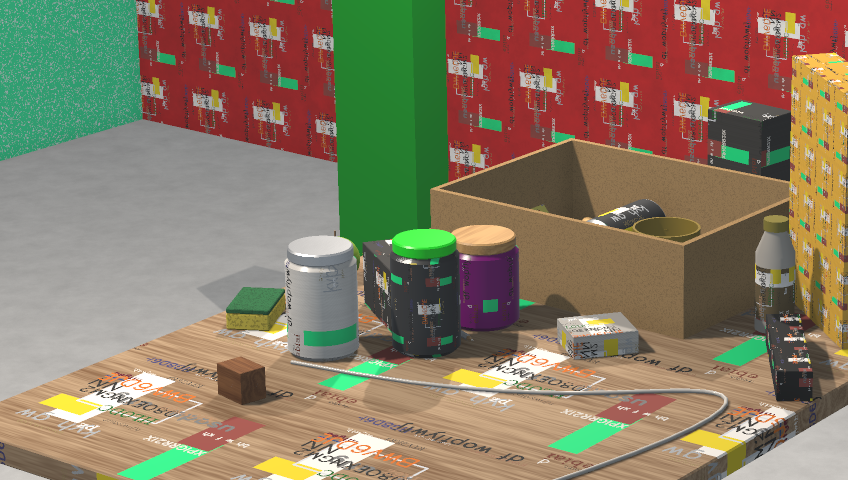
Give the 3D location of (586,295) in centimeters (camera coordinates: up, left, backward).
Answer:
(-6.9, -20.3, -335.5)

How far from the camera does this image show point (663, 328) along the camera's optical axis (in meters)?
3.288

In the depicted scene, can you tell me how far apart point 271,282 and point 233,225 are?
0.439 metres

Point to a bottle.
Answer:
(774,272)

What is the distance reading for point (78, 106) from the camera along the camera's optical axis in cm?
707.6

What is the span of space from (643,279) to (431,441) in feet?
1.447

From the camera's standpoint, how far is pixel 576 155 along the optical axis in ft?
12.111

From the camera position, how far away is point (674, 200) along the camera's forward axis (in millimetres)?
3600

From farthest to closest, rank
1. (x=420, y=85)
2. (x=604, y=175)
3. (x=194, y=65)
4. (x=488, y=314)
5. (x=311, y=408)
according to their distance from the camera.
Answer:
1. (x=194, y=65)
2. (x=420, y=85)
3. (x=604, y=175)
4. (x=488, y=314)
5. (x=311, y=408)

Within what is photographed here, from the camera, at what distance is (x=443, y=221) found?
348.3cm

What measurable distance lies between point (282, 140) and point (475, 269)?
3681 mm

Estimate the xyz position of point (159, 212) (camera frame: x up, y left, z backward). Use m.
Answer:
(0.066, 0.633, -6.446)

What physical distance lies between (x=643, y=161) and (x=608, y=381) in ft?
1.813

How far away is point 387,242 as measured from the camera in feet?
11.145

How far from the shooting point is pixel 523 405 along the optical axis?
3076 mm

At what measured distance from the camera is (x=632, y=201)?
3.647 meters

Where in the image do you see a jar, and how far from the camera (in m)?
(488,277), 3.288 m

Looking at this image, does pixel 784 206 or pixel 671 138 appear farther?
pixel 671 138
